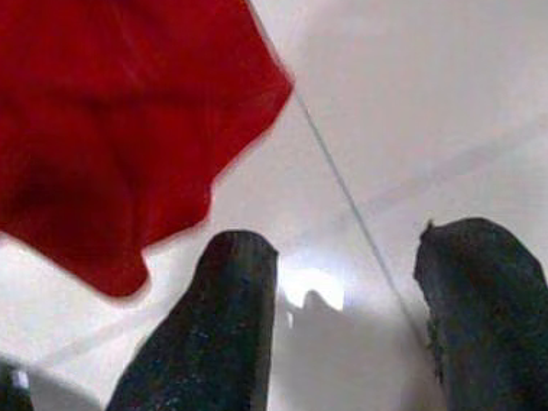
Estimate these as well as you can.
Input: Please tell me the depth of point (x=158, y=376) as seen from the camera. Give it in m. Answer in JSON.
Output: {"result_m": 0.07}
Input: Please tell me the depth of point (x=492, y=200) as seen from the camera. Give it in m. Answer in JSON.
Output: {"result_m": 0.67}
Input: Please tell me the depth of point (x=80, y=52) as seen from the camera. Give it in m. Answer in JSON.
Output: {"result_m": 0.15}
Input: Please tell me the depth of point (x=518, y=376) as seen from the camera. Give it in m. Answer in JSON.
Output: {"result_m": 0.06}
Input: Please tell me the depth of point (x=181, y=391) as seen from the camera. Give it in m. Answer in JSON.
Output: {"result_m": 0.06}
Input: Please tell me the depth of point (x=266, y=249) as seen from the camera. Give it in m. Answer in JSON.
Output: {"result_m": 0.10}
